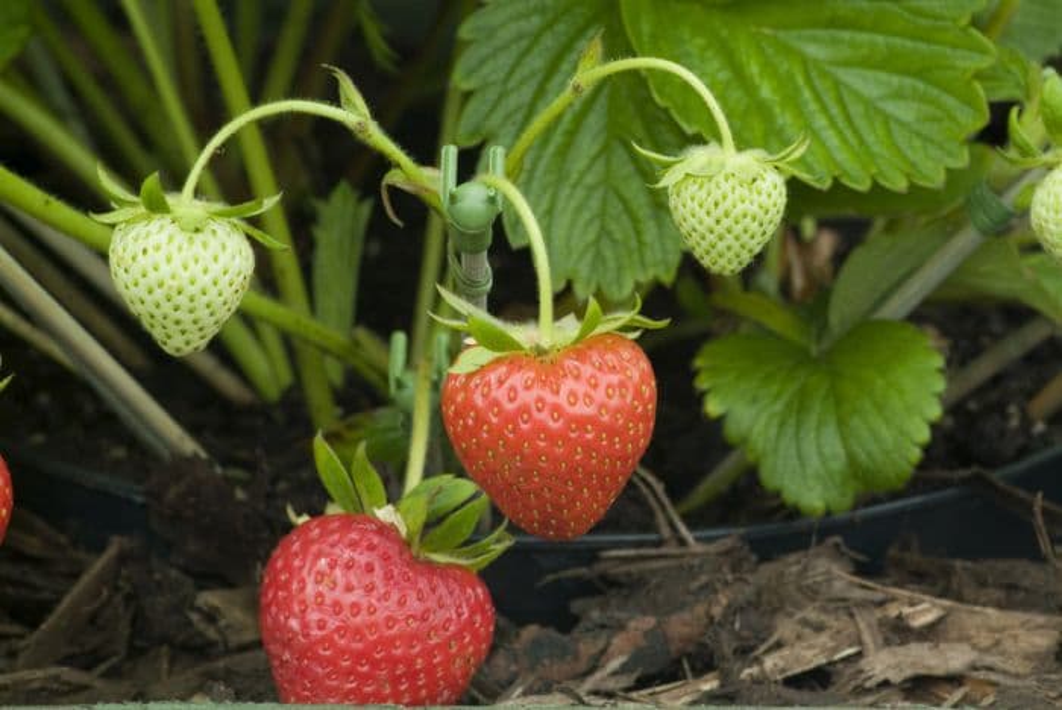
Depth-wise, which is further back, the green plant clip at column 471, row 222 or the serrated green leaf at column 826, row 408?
The serrated green leaf.
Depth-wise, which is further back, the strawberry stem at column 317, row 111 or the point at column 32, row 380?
The point at column 32, row 380.
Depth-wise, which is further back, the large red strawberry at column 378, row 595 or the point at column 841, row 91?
The point at column 841, row 91.
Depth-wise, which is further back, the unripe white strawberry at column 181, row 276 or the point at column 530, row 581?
The point at column 530, row 581.
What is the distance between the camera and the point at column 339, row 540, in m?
0.438 m.
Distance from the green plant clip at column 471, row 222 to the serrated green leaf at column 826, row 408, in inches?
5.8 in.
